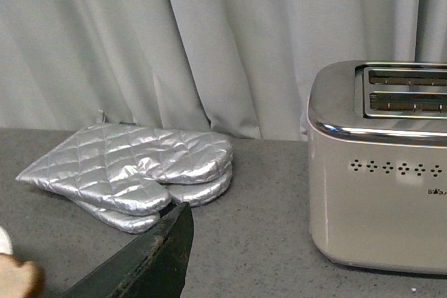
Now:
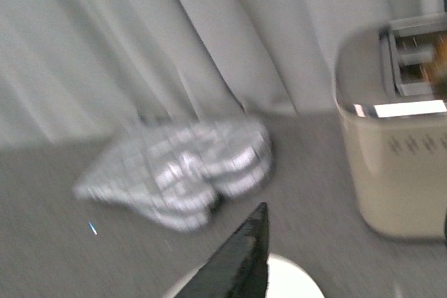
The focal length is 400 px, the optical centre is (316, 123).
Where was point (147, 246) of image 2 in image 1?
[85, 242]
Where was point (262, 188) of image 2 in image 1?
[216, 201]
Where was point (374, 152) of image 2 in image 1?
[335, 168]
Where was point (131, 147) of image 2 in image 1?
[88, 142]
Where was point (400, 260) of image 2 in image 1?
[342, 286]
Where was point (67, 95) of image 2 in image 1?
[32, 80]
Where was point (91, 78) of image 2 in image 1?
[62, 67]
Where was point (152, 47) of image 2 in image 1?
[133, 48]
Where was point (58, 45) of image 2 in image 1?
[37, 28]
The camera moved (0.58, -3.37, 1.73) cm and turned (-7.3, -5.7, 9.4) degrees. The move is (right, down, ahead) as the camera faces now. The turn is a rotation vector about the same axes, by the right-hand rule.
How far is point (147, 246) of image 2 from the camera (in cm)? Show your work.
Match in image 1: (85, 242)
Lens distortion: small
Corrected for the turn = (85, 242) rotated by (7.3, 5.7, -9.4) degrees = (158, 214)
Shift in y = 214 − 246 = -32 px
Pixels from centre = 214 − 123 = 91 px
Depth = (focal length × move down − pixels from centre × move ahead) ÷ shift = (400 × (-3.37) − 91 × 1.73) ÷ (-32) = (-1348 − 157.43) ÷ (-32) = -1505.43 ÷ (-32) = 47.0 cm
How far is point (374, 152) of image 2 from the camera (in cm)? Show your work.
Match in image 1: (335, 168)
Lens distortion: small
Corrected for the turn = (335, 168) rotated by (7.3, 5.7, -9.4) degrees = (378, 110)
Shift in y = 110 − 152 = -42 px
Pixels from centre = 110 − 123 = -13 px
Depth = (focal length × move down − pixels from centre × move ahead) ÷ shift = (400 × (-3.37) − (-13) × 1.73) ÷ (-42) = (-1348 − (-22.49)) ÷ (-42) = -1325.51 ÷ (-42) = 31.6 cm
